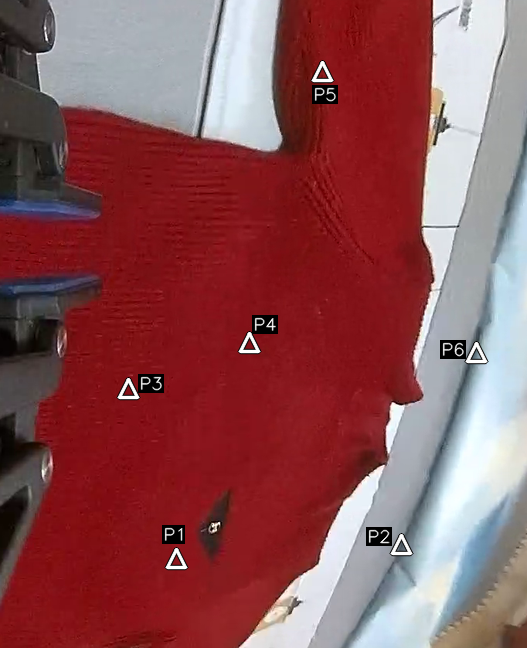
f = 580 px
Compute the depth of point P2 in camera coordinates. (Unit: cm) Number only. 80.4
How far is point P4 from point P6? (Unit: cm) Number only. 37.5
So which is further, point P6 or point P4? point P6
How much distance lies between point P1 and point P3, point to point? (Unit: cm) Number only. 20.0
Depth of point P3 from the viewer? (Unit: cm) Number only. 36.5
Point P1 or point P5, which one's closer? point P5
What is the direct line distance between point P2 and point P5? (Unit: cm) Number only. 69.3
